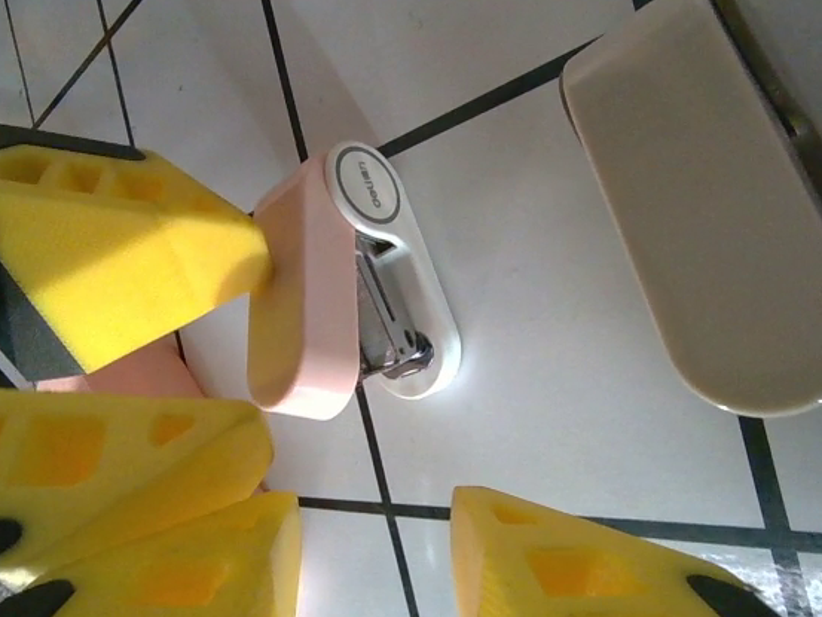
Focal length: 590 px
Image-frame vertical shift to point the gripper at the cream-lidded mini stapler seen at column 715, row 173: Up
range to the cream-lidded mini stapler seen at column 715, row 173: 3 inches
the cream-lidded mini stapler seen at column 715, row 173 left-right relation to gripper: Right
